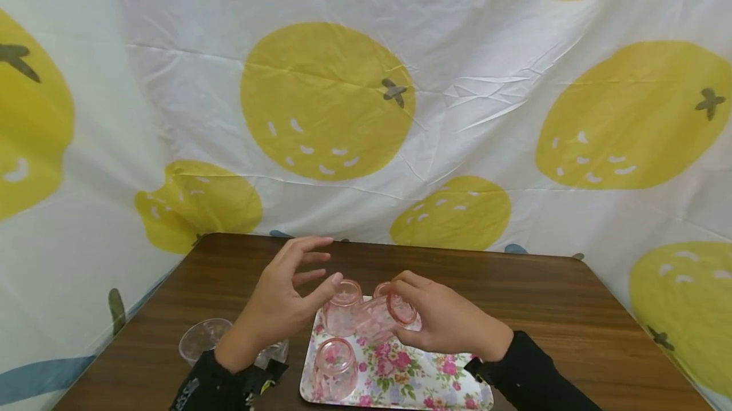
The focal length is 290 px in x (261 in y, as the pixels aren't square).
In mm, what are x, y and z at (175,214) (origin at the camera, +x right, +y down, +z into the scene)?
(-427, 20, 642)

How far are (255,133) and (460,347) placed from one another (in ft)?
1.78

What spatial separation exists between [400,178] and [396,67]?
0.771ft

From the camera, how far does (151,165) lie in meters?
0.53

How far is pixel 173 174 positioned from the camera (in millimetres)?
591

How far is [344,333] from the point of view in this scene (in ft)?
1.76

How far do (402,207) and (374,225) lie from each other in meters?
0.10

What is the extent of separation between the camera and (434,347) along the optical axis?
35.7 cm

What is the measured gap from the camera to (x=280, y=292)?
0.32m

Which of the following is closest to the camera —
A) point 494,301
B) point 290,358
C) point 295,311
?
point 295,311

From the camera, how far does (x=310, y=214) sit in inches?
28.10

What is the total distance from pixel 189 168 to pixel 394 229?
476 mm

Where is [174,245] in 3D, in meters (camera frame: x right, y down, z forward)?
(-0.443, 0.097, 0.661)

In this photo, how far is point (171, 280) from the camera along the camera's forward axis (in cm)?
61.6

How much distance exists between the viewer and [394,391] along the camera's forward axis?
1.507 feet

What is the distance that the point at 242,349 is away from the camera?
297mm

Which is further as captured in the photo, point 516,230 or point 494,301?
point 516,230

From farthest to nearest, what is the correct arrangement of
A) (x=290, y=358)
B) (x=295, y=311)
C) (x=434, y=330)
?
(x=290, y=358)
(x=434, y=330)
(x=295, y=311)

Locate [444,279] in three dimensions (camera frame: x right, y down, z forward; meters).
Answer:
(0.162, 0.180, 0.651)

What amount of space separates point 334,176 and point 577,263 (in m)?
0.68

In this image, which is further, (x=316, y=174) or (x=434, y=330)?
(x=316, y=174)

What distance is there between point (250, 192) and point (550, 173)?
68.9 centimetres

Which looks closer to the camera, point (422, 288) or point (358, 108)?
point (422, 288)
